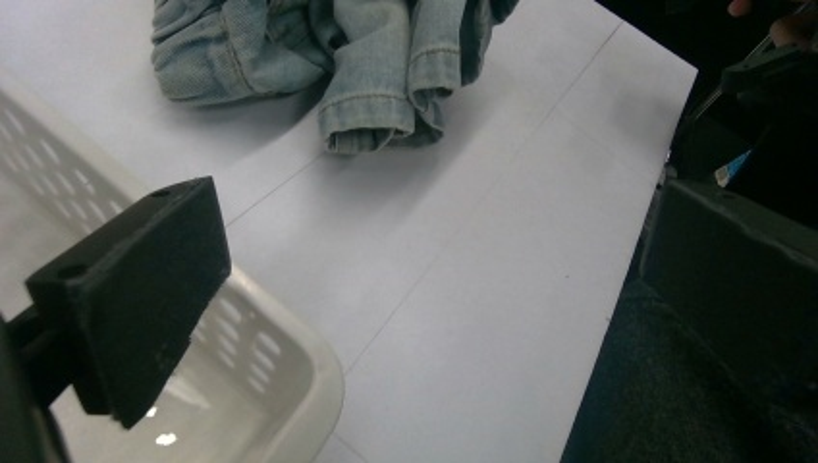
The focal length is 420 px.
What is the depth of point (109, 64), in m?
0.24
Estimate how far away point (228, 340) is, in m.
0.14
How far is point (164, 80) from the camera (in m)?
0.21
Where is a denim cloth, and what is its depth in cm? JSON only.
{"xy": [240, 49], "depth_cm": 20.3}
